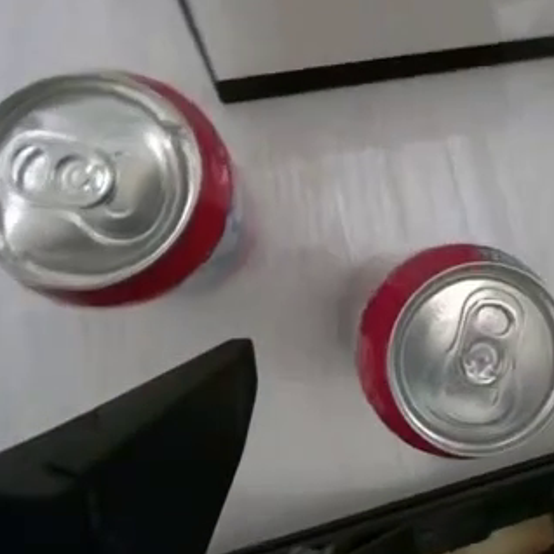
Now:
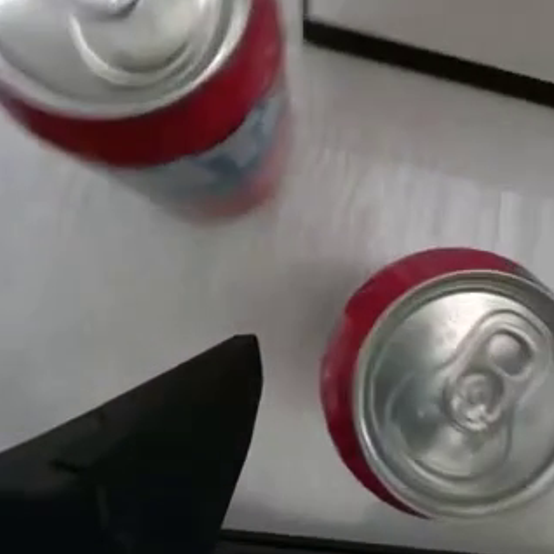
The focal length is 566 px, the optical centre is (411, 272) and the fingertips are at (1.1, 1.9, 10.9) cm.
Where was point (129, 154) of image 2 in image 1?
[156, 290]
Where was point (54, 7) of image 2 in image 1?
[59, 215]
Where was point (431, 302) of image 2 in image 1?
[426, 303]
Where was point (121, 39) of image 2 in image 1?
[114, 212]
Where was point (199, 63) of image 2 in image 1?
[178, 202]
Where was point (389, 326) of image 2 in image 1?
[404, 335]
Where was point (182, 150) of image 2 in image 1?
[190, 269]
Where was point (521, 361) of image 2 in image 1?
[505, 321]
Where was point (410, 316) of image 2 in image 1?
[415, 320]
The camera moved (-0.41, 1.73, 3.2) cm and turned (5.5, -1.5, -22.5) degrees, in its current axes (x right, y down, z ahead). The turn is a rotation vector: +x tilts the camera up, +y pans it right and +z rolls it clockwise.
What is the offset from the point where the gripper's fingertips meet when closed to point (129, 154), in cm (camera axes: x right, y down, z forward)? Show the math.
Match in image 1: (156, 290)
Lens distortion: small
Without the rotation = (156, 290) rotated by (-5.5, 1.5, 22.5) degrees = (175, 247)
Shift in y = 247 − 154 = 93 px
Pixels from centre = 247 − 272 = -25 px
Depth = (focal length × move down − pixels from centre × move ahead) ÷ shift = (566 × 1.73 − (-25) × 3.2) ÷ 93 = (979.18 − (-80)) ÷ 93 = 1059.18 ÷ 93 = 11.4 cm
Right of the camera = (x − centre x) × depth ÷ focal length = (129 − 411) × 11.4 ÷ 566 = -5.7 cm
Down from the camera = (y − centre y) × depth ÷ focal length = (154 − 272) × 11.4 ÷ 566 = -2.4 cm
From the fingertips = (right, down, depth) − fingertips = (-5.7, -2.4, 11.4) − (1.1, 1.9, 10.9) = (-6.8, -4.3, 0.5) cm
Between the fingers? no
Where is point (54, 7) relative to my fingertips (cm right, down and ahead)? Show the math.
Match in image 1: (59, 215)
Lens distortion: small
Without the rotation = (59, 215) rotated by (-5.5, 1.5, 22.5) degrees = (121, 145)
Shift in y = 145 − 7 = 138 px
Pixels from centre = 145 − 272 = -127 px
Depth = (focal length × move down − pixels from centre × move ahead) ÷ shift = (566 × 1.73 − (-127) × 3.2) ÷ 138 = (979.18 − (-406.4)) ÷ 138 = 1385.58 ÷ 138 = 10.0 cm
Right of the camera = (x − centre x) × depth ÷ focal length = (54 − 411) × 10.0 ÷ 566 = -6.3 cm
Down from the camera = (y − centre y) × depth ÷ focal length = (7 − 272) × 10.0 ÷ 566 = -4.7 cm
From the fingertips = (right, down, depth) − fingertips = (-6.3, -4.7, 10.0) − (1.1, 1.9, 10.9) = (-7.4, -6.6, -0.9) cm
Between the fingers? no
